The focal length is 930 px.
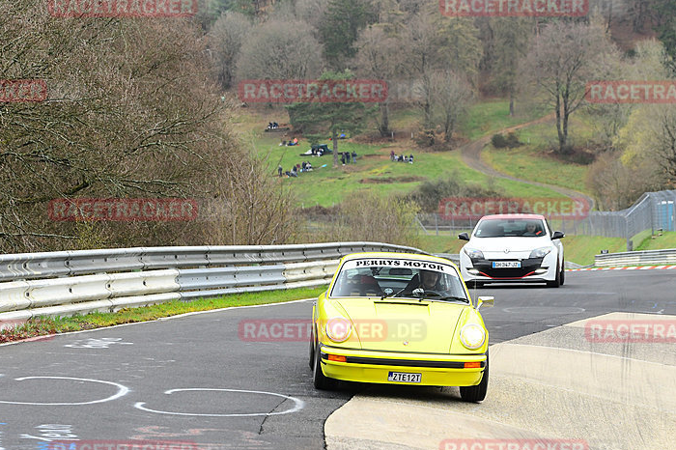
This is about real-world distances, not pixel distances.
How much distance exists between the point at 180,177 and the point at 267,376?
64.7 ft

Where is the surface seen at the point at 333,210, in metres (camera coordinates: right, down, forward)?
(-0.35, -1.21, 75.45)

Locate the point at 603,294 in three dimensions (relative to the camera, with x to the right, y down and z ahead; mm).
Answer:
(5917, 1542, 20856)

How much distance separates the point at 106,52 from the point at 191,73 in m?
5.26

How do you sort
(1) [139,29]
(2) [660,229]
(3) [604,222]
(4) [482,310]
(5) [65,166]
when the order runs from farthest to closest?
(3) [604,222], (2) [660,229], (1) [139,29], (5) [65,166], (4) [482,310]

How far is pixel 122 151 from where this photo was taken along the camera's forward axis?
24089 mm

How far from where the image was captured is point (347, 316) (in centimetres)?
862

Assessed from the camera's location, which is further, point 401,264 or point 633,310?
point 633,310

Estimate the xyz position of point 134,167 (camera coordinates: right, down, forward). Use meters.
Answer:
(-5.46, -1.54, 25.07)

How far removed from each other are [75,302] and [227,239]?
39.1 feet

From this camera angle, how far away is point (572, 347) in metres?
12.4

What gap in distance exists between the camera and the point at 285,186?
31568mm

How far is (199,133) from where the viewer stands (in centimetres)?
2901

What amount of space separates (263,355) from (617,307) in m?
9.25

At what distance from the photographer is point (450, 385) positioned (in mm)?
8367

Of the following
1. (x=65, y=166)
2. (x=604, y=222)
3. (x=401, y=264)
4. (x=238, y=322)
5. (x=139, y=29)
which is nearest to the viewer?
(x=401, y=264)

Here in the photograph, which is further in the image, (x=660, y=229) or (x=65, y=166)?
(x=660, y=229)

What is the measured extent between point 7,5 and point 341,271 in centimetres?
1360

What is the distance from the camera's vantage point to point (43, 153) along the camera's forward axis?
20.7 metres

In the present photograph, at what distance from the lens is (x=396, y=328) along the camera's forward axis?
334 inches

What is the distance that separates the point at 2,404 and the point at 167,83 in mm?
24877

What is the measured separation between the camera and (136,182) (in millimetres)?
23630

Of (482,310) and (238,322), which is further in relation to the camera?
(482,310)
